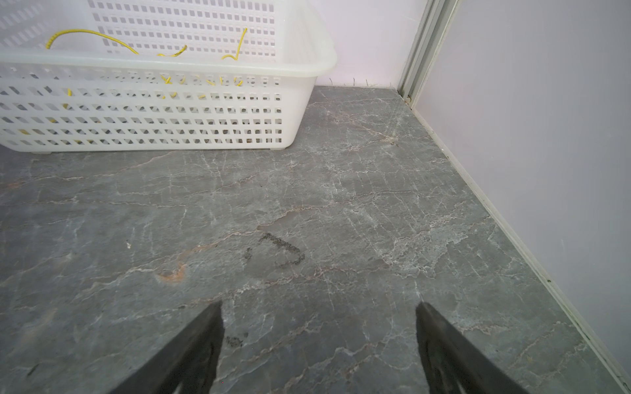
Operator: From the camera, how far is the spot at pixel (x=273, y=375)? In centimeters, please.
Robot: 13.6
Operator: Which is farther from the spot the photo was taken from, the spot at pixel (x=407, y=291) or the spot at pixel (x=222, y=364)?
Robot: spot at pixel (x=407, y=291)
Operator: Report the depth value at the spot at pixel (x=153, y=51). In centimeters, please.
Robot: 34.1
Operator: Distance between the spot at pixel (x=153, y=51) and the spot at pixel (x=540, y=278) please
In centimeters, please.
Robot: 55.0
